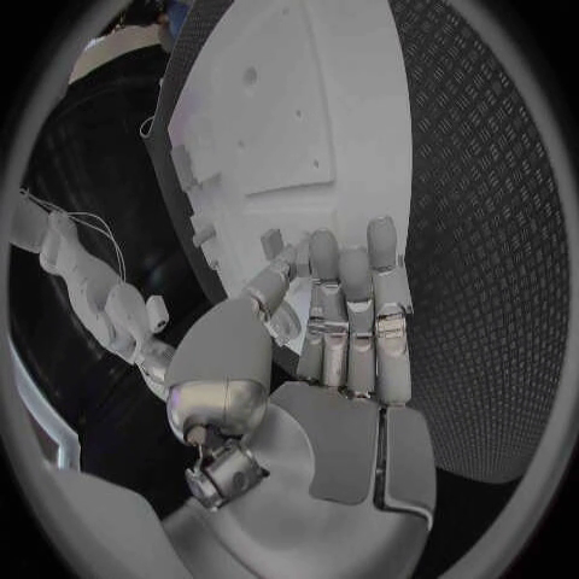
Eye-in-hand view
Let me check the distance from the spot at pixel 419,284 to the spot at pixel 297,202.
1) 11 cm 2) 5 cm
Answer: 1
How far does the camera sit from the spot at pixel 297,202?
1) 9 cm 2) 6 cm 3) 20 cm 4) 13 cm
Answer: 4
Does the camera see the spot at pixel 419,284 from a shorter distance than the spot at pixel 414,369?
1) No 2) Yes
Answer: 2
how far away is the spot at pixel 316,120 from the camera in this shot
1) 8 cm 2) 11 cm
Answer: 1
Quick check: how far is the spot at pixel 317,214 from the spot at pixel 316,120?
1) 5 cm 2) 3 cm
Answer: 1
